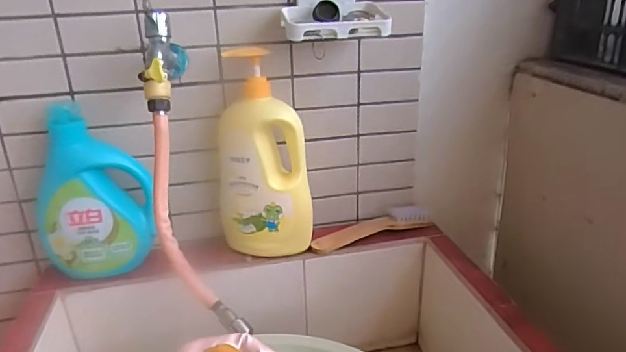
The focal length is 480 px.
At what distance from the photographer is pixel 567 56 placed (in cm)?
70.7

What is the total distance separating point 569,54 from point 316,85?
1.236ft

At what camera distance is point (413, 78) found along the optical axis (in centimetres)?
71.0

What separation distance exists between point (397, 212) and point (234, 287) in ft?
0.89

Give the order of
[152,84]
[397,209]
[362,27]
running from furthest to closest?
[397,209] > [362,27] > [152,84]

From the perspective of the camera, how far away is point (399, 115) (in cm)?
73.3

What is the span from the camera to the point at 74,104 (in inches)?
23.76

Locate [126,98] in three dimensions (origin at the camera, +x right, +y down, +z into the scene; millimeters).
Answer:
(-249, -104, 638)

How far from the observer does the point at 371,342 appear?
77.6cm

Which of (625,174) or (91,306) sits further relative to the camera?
(91,306)

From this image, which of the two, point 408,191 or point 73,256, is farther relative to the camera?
point 408,191

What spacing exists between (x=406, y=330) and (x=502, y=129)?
36.8cm

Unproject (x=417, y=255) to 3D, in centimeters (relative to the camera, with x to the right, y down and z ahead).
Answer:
(16.0, 12.2, 73.2)

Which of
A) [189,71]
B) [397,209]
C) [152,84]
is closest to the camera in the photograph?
[152,84]

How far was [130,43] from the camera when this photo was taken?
0.61 meters

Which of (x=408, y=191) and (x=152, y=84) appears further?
(x=408, y=191)

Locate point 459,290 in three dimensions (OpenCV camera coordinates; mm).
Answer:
(213, 167, 694)

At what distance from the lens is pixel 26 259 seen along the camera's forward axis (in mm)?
697

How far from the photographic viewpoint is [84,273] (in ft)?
2.10

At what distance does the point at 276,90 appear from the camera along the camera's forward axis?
66.6cm

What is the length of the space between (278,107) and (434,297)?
1.261 feet

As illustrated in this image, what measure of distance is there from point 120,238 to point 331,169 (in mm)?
316

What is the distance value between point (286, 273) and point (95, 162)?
29.9 centimetres
